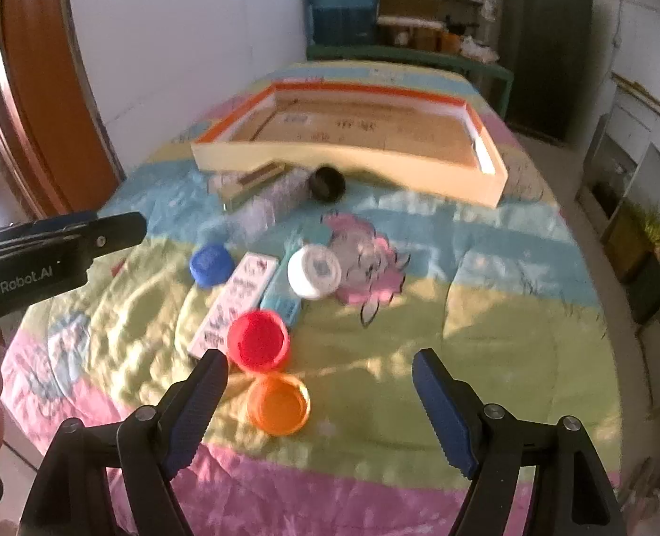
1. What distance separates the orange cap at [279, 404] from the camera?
12.9 centimetres
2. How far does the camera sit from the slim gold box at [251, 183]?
22.6 centimetres
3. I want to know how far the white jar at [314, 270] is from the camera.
16.1 centimetres
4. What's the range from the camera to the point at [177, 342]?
15.4 centimetres
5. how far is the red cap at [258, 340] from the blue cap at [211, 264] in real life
7.0 centimetres
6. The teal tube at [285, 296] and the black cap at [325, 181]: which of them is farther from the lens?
the black cap
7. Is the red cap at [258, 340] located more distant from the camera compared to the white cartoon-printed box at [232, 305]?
no
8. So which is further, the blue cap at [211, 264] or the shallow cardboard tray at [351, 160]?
the shallow cardboard tray
